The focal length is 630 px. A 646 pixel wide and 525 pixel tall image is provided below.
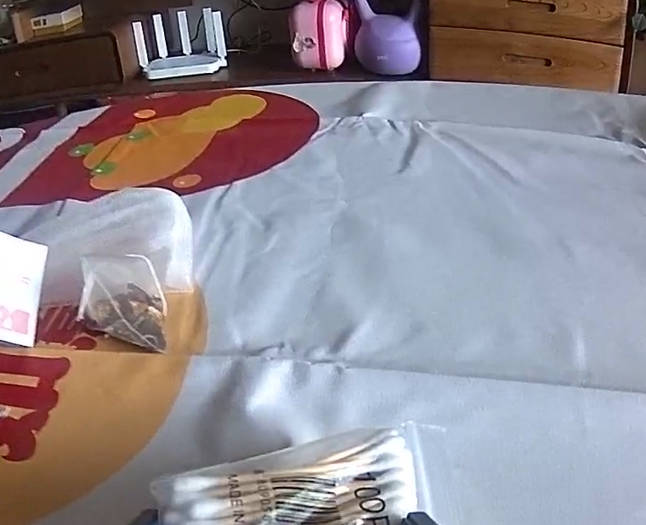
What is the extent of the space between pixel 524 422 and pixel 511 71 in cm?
147.6

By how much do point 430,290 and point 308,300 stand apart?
5.8 cm

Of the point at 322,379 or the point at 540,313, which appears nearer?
the point at 322,379

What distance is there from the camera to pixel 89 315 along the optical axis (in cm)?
27.6

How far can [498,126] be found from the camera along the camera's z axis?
469mm

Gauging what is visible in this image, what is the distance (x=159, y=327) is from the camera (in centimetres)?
27.2

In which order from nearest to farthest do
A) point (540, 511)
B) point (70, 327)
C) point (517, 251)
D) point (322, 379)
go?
1. point (540, 511)
2. point (322, 379)
3. point (70, 327)
4. point (517, 251)

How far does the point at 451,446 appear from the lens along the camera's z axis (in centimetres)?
21.3

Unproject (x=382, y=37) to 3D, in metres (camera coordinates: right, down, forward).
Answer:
(0.156, -0.582, 1.556)

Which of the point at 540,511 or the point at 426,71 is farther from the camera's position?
the point at 426,71

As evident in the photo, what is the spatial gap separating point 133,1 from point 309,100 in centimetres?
144.2

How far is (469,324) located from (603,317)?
0.07 metres

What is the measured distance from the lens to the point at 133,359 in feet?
0.84

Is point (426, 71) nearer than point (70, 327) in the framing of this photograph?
No

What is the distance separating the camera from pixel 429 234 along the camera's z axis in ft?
1.13

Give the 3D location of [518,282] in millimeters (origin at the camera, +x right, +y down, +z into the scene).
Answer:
(97, 8, 304)

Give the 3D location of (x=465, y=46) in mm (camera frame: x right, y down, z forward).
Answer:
(357, -555, 1514)

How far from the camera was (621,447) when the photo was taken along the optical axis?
0.683 feet

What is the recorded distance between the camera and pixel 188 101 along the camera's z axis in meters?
0.56

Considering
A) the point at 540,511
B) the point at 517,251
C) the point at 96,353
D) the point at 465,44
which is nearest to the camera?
the point at 540,511

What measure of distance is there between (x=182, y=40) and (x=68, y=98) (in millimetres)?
377

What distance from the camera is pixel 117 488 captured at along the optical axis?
20.9cm

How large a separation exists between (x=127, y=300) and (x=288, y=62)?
1.58 meters
